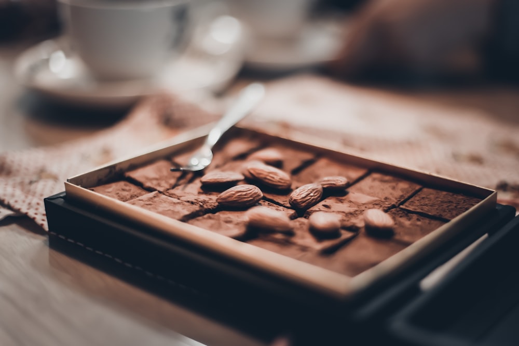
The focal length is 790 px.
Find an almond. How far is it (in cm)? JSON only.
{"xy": [268, 219], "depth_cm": 30.7}
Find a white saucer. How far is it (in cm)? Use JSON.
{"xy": [173, 77], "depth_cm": 55.9}
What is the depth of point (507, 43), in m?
0.595
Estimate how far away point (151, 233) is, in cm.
30.5
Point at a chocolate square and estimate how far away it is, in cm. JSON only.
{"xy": [356, 254], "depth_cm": 29.5}
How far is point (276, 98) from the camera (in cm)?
54.9
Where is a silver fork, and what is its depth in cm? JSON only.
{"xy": [223, 125], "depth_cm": 40.4}
